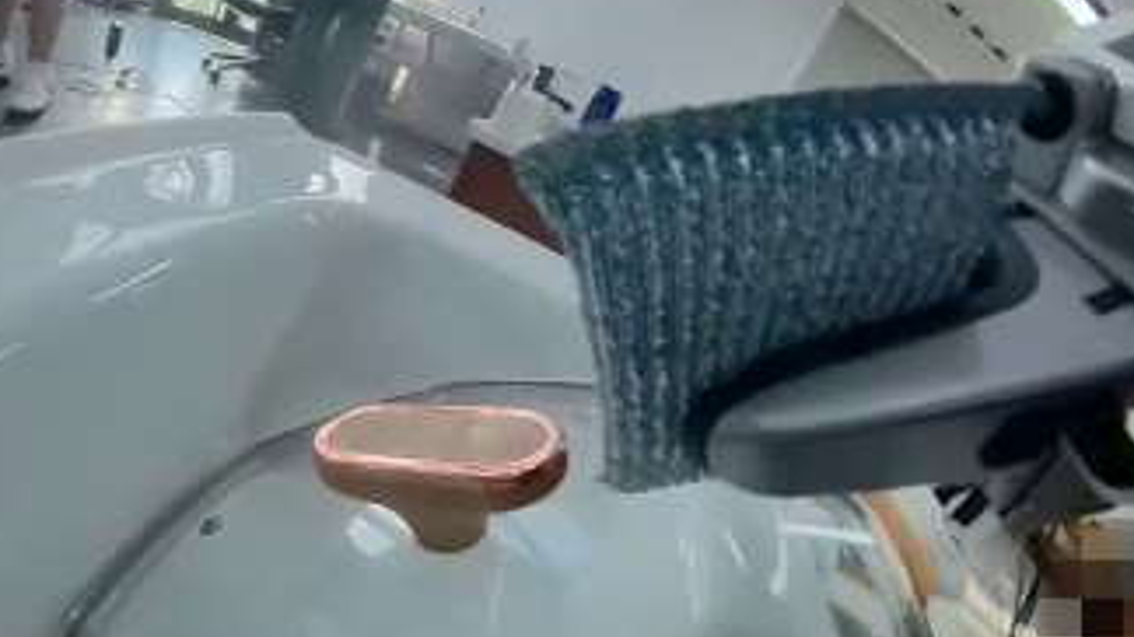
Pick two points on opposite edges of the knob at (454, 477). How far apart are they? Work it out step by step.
Actual span ≈ 6.4 cm
Opposite edges: (320, 477), (565, 477)
Apparent span = 565 - 320 = 245 px
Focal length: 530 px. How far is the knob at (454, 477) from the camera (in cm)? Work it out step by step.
Distance = focal length * actual span / apparent span = 530 * 6.4 / 245 = 13.8 cm
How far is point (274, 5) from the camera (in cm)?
234.7
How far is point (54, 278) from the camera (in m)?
0.148
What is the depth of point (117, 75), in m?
1.808
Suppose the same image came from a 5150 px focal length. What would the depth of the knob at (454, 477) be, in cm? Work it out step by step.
Distance = focal length * actual span / apparent span = 5150 * 6.4 / 245 = 134.5 cm
